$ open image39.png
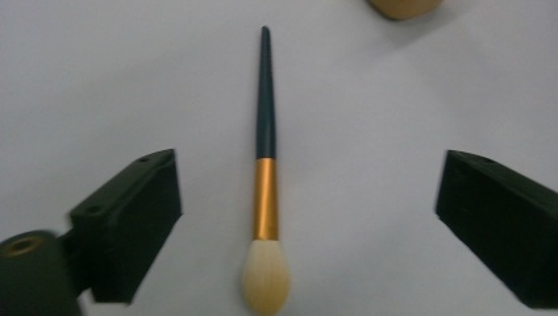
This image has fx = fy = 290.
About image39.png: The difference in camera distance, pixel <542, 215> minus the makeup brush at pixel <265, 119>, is -12 cm.
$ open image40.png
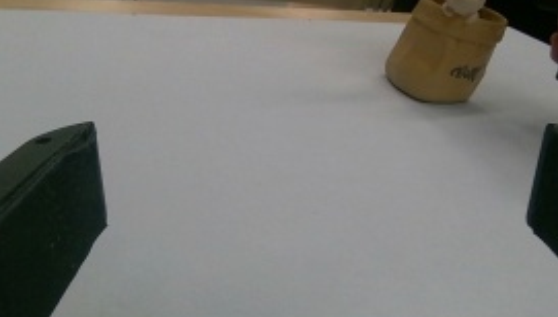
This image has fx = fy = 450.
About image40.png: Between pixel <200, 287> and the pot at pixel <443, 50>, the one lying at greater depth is the pot at pixel <443, 50>.
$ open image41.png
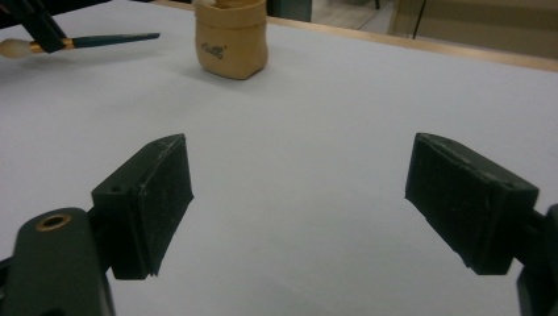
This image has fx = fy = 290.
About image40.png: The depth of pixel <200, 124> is 28 cm.
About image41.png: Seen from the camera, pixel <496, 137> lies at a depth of 24 cm.
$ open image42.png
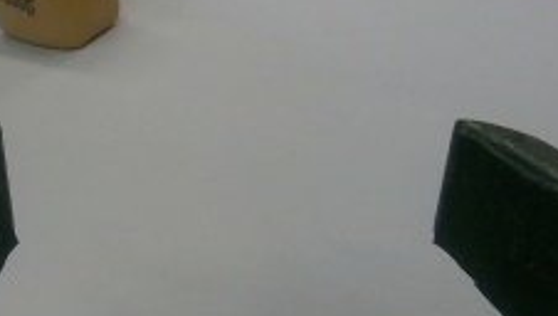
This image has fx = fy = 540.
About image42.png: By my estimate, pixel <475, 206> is 10 cm from the camera.
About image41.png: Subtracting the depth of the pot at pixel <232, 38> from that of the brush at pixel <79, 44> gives 6 cm.
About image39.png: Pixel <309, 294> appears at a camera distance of 16 cm.
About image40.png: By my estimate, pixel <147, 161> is 24 cm from the camera.
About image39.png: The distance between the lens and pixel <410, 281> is 17 cm.
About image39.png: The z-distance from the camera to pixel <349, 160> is 19 cm.
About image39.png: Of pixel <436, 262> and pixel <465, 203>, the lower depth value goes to pixel <465, 203>.
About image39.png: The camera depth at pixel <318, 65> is 21 cm.
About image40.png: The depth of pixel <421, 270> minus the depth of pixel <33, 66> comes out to -7 cm.
